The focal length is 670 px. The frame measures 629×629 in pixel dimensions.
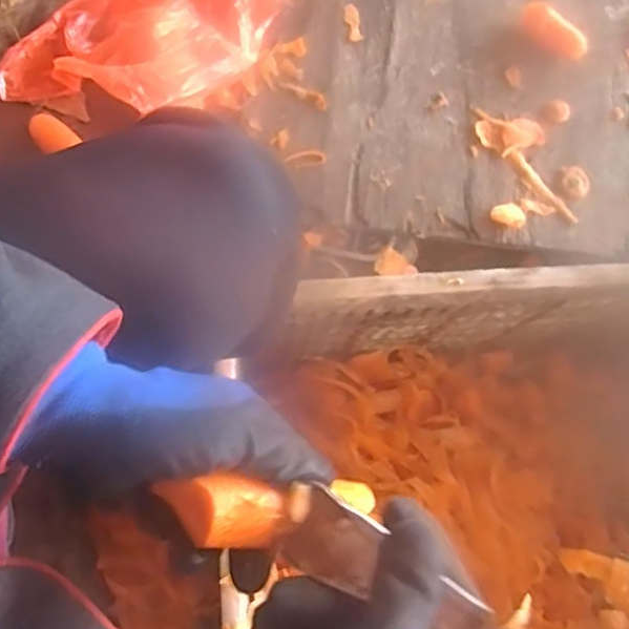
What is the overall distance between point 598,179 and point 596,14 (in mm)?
147

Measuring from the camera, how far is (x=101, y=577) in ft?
2.299

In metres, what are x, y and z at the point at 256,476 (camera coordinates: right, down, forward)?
(-0.026, 0.072, 0.298)

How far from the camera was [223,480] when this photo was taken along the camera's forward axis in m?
0.293

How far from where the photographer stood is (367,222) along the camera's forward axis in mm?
524

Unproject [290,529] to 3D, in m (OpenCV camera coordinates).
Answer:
(-0.011, 0.098, 0.304)

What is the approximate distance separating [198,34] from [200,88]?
5.6 cm

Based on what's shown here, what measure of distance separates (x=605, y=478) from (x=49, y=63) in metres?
0.672

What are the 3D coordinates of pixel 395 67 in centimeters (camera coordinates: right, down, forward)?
(6.6, -20.3, 55.0)

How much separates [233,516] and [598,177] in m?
0.410

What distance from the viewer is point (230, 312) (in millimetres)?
415

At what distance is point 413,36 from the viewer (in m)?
0.558

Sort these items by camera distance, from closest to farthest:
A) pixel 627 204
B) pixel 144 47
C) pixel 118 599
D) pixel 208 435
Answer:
pixel 208 435 → pixel 144 47 → pixel 627 204 → pixel 118 599

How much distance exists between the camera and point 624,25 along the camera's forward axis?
22.26 inches

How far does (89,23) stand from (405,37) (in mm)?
259

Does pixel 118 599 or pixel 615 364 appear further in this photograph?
pixel 615 364

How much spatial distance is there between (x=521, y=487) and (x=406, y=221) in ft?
1.067

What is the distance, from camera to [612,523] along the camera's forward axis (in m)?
0.702

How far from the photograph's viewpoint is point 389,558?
284mm

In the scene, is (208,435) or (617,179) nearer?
(208,435)

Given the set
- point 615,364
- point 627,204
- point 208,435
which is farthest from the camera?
point 615,364

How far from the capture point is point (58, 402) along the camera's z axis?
0.889ft

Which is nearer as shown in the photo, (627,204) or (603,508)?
(627,204)
